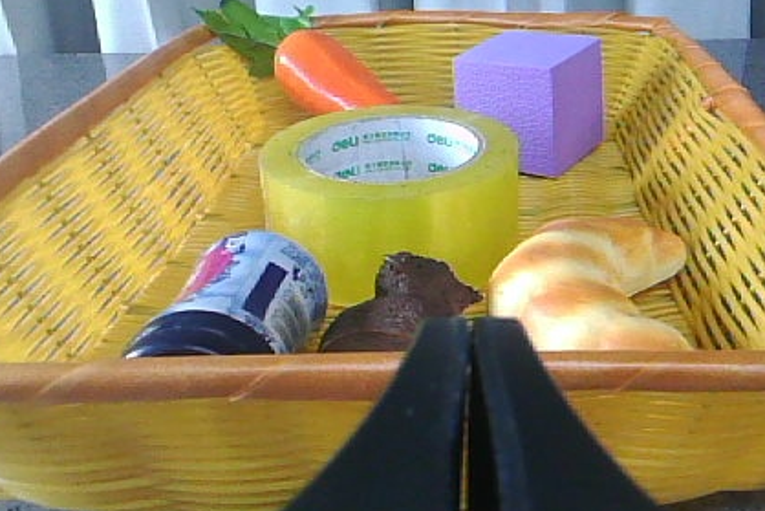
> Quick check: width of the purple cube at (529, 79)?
0.080 metres
